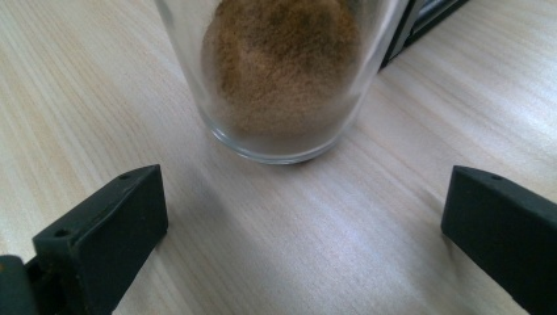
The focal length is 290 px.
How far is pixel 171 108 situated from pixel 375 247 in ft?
0.414

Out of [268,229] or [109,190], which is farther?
[268,229]

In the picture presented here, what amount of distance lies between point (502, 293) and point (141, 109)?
0.187m

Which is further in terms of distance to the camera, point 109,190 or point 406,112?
point 406,112

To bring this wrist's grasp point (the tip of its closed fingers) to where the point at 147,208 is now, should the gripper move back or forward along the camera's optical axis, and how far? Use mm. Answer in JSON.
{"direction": "back", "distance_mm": 29}

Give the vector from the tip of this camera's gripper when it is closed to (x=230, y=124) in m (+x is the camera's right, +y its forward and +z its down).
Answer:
(-0.028, 0.002, -0.020)

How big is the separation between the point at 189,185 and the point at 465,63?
17.5 cm

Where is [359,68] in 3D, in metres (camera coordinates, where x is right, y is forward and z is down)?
(0.027, 0.094, -0.029)

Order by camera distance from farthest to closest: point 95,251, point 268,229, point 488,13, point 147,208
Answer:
point 488,13
point 268,229
point 147,208
point 95,251

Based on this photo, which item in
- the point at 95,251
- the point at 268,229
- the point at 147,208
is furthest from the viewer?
the point at 268,229

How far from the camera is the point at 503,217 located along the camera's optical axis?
72mm

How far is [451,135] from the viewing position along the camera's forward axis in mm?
149

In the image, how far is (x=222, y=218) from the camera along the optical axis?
0.131 meters

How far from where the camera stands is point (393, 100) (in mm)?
160

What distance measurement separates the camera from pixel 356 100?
0.115 m

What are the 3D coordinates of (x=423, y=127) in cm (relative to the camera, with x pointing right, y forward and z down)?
(7.8, 15.2, -1.6)

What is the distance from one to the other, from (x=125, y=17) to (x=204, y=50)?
148mm

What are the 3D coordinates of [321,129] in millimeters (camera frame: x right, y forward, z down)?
(17, 116, -11)

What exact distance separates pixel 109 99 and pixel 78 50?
0.160 ft

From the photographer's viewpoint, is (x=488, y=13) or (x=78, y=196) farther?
(x=488, y=13)

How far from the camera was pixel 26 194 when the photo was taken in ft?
0.444

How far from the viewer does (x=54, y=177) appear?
0.139 metres

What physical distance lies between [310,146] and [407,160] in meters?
0.054

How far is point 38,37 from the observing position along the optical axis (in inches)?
7.21

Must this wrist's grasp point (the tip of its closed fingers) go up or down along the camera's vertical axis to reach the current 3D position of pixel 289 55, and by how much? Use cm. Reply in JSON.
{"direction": "up", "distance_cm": 3.6}

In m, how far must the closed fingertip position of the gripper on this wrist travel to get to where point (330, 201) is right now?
0.030

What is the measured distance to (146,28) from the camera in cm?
18.8
